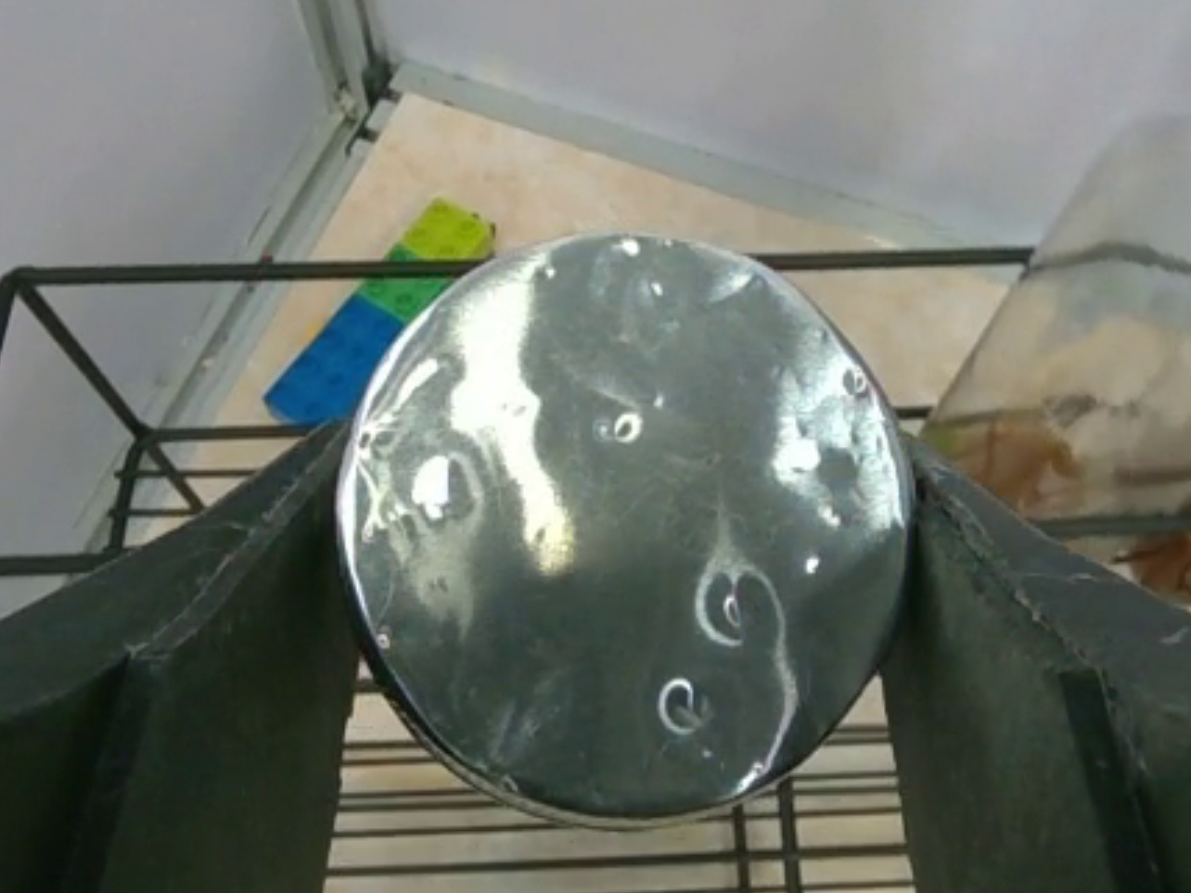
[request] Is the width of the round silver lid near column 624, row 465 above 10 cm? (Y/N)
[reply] N
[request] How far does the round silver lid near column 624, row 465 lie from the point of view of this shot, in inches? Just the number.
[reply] 5
